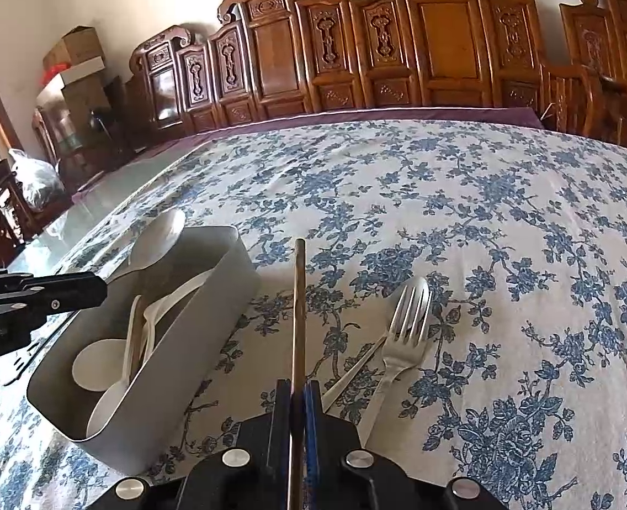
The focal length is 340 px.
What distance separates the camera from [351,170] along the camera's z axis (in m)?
0.46

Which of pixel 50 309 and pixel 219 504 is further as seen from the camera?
pixel 50 309

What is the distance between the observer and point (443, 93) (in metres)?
1.08

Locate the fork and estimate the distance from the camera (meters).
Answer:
[405, 322], 0.225 meters

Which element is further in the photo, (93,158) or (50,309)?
(93,158)

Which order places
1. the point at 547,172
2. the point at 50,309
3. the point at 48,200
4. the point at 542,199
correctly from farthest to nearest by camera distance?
the point at 48,200
the point at 547,172
the point at 542,199
the point at 50,309

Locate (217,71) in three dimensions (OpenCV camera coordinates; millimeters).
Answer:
(-439, -906, 1428)

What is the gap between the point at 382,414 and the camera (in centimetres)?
17.8

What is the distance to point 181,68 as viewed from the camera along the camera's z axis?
58.92 inches

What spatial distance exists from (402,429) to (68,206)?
6.432 feet

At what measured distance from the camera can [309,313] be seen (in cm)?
25.7

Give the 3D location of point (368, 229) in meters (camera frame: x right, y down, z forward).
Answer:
(0.055, -0.026, 0.333)

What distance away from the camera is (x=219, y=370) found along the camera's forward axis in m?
0.23

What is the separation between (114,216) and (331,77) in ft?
3.36

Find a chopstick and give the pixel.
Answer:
[297, 311]

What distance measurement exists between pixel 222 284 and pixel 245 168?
0.37 metres

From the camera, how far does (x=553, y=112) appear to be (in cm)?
78.9

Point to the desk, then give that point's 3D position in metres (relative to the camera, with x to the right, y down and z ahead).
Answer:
(546,322), at (0.168, 0.041, 0.199)

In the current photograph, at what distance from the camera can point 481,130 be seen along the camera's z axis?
52.6 centimetres

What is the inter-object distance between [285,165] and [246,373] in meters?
0.38
